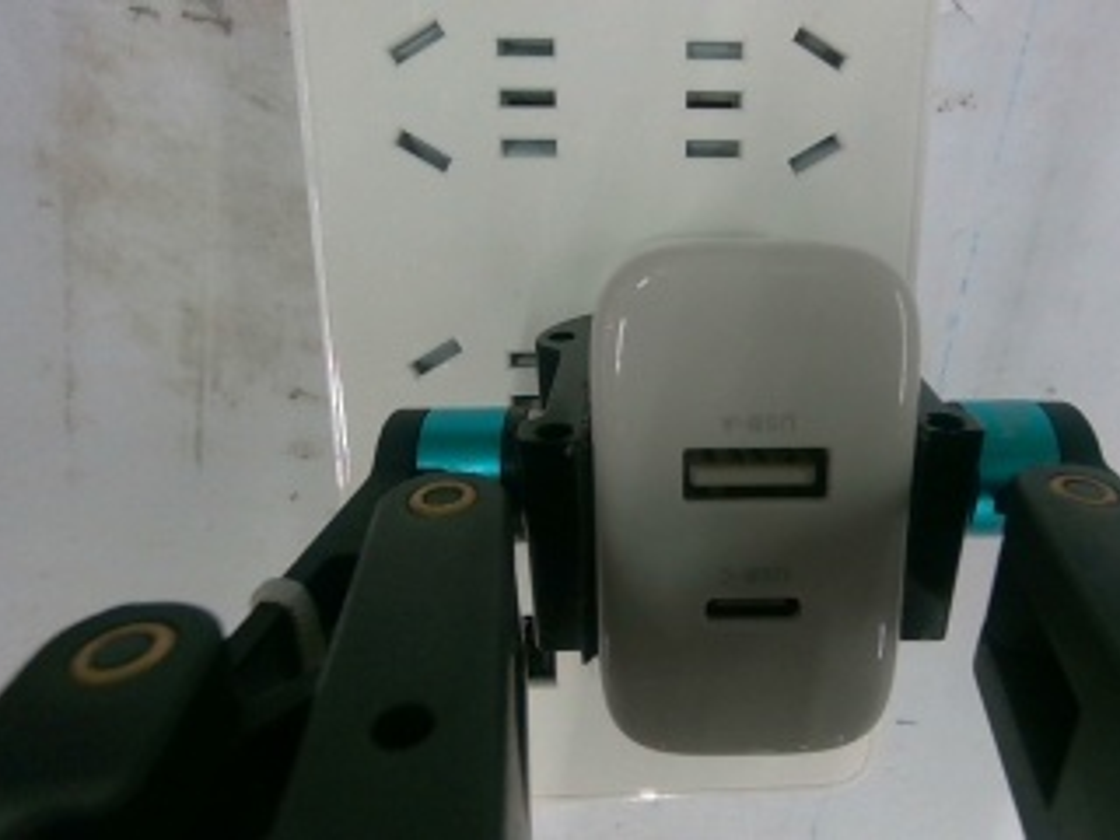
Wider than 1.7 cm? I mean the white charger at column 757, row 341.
yes

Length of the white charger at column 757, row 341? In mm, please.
I make the white charger at column 757, row 341 about 60 mm.

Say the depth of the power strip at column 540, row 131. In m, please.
0.104 m, roughly.

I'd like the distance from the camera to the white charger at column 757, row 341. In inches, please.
I'd say 3.2 in.

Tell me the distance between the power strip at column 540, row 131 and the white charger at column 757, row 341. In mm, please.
It's about 46 mm.

